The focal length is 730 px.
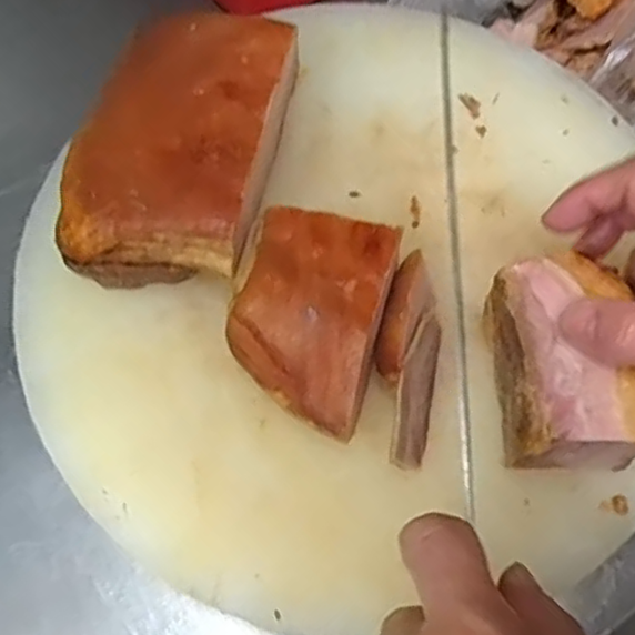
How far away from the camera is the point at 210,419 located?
1.188 ft

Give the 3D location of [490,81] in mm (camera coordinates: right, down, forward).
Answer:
(103, -140, 438)

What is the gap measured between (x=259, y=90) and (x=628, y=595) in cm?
35.7

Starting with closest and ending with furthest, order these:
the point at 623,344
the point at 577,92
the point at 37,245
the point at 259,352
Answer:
the point at 623,344 < the point at 259,352 < the point at 37,245 < the point at 577,92

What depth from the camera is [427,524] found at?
235 mm

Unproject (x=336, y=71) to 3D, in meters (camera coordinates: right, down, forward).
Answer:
(0.012, -0.148, 0.443)

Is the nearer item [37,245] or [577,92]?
[37,245]

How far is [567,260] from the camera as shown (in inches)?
12.72

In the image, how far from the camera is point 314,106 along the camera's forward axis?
0.436 metres

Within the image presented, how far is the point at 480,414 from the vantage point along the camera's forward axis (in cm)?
36.3

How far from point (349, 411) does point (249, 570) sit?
0.087 metres

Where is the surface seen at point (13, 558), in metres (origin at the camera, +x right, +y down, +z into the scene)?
(-0.183, 0.145, 0.439)

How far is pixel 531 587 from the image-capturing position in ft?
0.802

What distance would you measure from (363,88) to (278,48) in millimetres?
74

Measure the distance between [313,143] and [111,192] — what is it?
0.131 metres

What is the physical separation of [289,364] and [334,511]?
7.6cm

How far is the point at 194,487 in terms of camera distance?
1.147 feet

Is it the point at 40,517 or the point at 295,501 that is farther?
the point at 40,517

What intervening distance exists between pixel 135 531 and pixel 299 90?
263 millimetres

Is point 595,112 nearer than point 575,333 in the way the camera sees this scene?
No

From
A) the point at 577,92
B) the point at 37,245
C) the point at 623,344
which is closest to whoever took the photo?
the point at 623,344

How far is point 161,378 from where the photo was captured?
14.46 inches

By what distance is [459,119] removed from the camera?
43.3 centimetres
